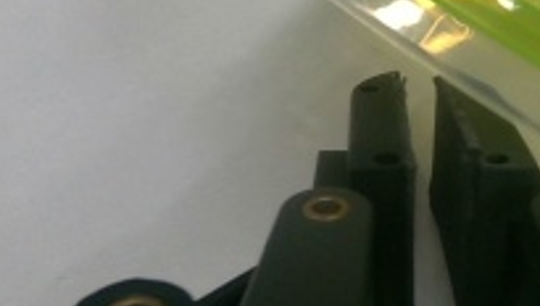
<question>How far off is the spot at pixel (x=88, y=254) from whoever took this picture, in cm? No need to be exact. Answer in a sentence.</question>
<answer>The spot at pixel (x=88, y=254) sits about 11 cm away.</answer>
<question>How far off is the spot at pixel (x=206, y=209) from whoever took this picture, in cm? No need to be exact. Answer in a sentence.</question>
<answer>The spot at pixel (x=206, y=209) sits about 11 cm away.</answer>
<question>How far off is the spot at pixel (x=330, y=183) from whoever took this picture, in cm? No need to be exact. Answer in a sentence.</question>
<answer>The spot at pixel (x=330, y=183) sits about 8 cm away.</answer>
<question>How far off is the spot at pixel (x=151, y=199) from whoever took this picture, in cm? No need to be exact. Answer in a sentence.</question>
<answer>The spot at pixel (x=151, y=199) sits about 12 cm away.</answer>
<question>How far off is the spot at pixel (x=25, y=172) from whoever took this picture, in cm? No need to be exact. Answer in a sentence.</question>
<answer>The spot at pixel (x=25, y=172) sits about 12 cm away.</answer>
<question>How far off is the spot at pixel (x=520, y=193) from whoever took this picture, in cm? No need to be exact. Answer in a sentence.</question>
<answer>The spot at pixel (x=520, y=193) sits about 7 cm away.</answer>
